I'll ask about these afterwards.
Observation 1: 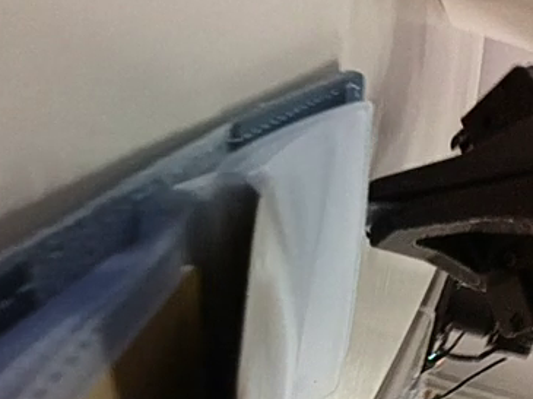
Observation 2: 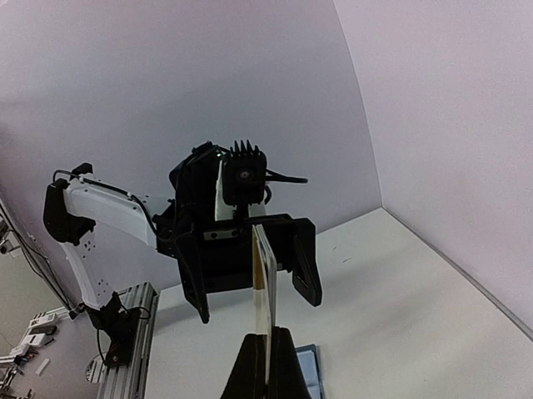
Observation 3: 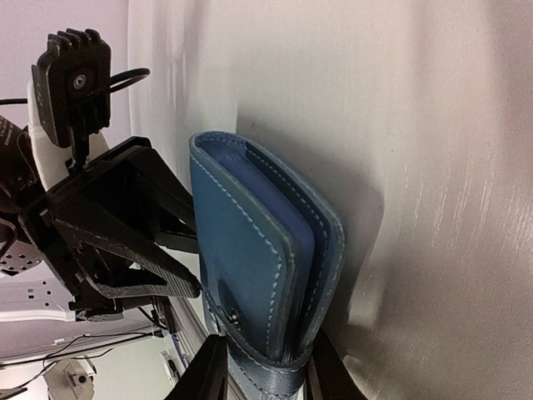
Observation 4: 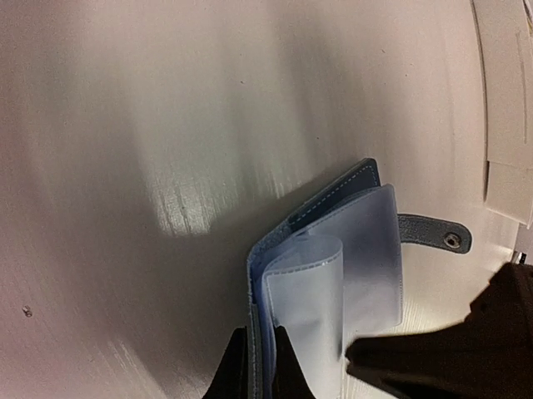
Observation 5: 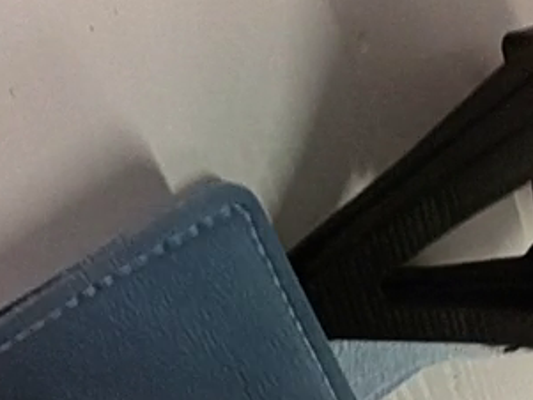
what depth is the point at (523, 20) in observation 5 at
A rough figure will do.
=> 171 millimeters
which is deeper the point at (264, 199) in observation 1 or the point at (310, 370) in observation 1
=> the point at (310, 370) in observation 1
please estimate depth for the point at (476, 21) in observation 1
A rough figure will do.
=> 235 millimeters
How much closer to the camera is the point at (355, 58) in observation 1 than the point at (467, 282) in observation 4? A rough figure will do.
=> 145 millimeters
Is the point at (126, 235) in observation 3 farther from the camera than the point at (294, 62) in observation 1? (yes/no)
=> yes
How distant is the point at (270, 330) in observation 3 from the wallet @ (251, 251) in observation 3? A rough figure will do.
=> 25 millimeters
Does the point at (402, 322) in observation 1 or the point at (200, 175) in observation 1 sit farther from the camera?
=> the point at (402, 322) in observation 1
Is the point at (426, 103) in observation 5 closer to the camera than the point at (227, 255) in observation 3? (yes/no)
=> no
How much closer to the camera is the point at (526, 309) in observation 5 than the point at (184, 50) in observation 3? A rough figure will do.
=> 54 millimeters
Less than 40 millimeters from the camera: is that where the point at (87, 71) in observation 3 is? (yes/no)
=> no
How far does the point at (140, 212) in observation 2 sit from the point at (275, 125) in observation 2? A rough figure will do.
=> 440 millimeters
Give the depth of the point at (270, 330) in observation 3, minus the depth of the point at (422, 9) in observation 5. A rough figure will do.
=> -71 millimeters
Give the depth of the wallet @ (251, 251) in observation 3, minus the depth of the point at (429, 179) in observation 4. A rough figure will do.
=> -94 millimeters
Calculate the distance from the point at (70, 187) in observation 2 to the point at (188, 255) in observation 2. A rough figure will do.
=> 294 millimeters
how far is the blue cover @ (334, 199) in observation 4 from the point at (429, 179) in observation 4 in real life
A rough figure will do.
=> 102 millimeters
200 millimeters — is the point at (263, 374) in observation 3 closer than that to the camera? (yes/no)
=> yes
